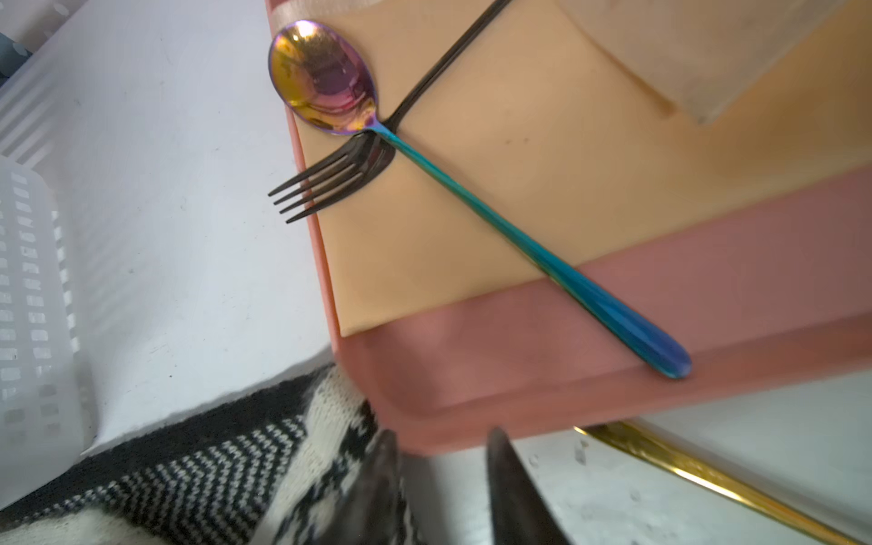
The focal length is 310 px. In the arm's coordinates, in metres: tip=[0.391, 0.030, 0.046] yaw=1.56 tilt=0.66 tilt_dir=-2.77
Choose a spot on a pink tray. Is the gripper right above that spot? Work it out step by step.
Pink tray: pixel (519, 392)
Going straight down, the gripper lands at: (458, 415)
Error right in the picture ~ 0.024 m
Error up in the picture ~ 0.009 m
Picture right, in the arm's axes = (cos(yaw), sin(yaw)) = (cos(1.56), sin(1.56)) = (0.011, 1.000)
Picture up, in the arm's axes = (-sin(yaw), cos(yaw)) = (-1.000, 0.011)
Move = error right * picture right + error up * picture up = 0.024 * (0.011, 1.000) + 0.009 * (-1.000, 0.011) = (-0.009, 0.024) m
Target = tip + move = (0.391, 0.030) + (-0.009, 0.024) = (0.382, 0.054) m
Length of the move = sqrt((-0.009)**2 + 0.024**2) = 0.026 m
Lined up (within 0.02 m)? 0.026 >= 0.02, so no
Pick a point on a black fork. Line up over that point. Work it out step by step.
Black fork: pixel (330, 180)
Going straight down, the gripper lands at: (458, 415)
Error right in the picture ~ -0.060 m
Error up in the picture ~ 0.096 m
Picture right, in the arm's axes = (cos(yaw), sin(yaw)) = (cos(1.56), sin(1.56)) = (0.011, 1.000)
Picture up, in the arm's axes = (-sin(yaw), cos(yaw)) = (-1.000, 0.011)
Move = error right * picture right + error up * picture up = -0.060 * (0.011, 1.000) + 0.096 * (-1.000, 0.011) = (-0.097, -0.059) m
Target = tip + move = (0.391, 0.030) + (-0.097, -0.059) = (0.294, -0.029) m
Length of the move = sqrt((-0.097)**2 + (-0.059)**2) = 0.114 m
Lined up before moving (within 0.02 m)? 0.114 >= 0.02, so no
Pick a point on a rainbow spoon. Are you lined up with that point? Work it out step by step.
Rainbow spoon: pixel (325, 80)
Going straight down, the gripper lands at: (458, 415)
Error right in the picture ~ -0.056 m
Error up in the picture ~ 0.135 m
Picture right, in the arm's axes = (cos(yaw), sin(yaw)) = (cos(1.56), sin(1.56)) = (0.011, 1.000)
Picture up, in the arm's axes = (-sin(yaw), cos(yaw)) = (-1.000, 0.011)
Move = error right * picture right + error up * picture up = -0.056 * (0.011, 1.000) + 0.135 * (-1.000, 0.011) = (-0.136, -0.055) m
Target = tip + move = (0.391, 0.030) + (-0.136, -0.055) = (0.255, -0.025) m
Length of the move = sqrt((-0.136)**2 + (-0.055)**2) = 0.147 m
Lined up (within 0.02 m)? 0.147 >= 0.02, so no
